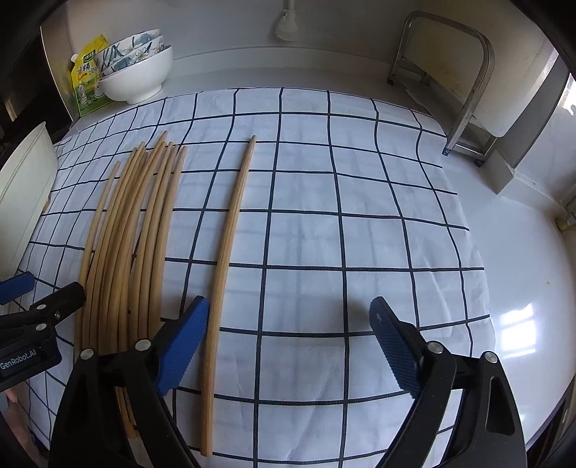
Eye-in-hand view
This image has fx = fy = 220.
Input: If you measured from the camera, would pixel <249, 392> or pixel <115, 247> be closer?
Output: pixel <249, 392>
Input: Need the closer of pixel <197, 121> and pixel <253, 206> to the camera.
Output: pixel <253, 206>
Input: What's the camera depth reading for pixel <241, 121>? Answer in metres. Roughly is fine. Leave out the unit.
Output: 0.19
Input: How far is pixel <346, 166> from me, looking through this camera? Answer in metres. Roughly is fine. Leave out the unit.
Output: 0.17
